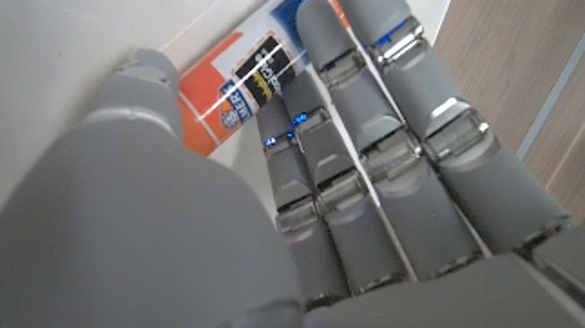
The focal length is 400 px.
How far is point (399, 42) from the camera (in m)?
0.103
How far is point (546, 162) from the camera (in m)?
0.355
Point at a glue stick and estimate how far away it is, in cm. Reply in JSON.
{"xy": [250, 64], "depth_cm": 13.7}
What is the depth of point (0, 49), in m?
0.117
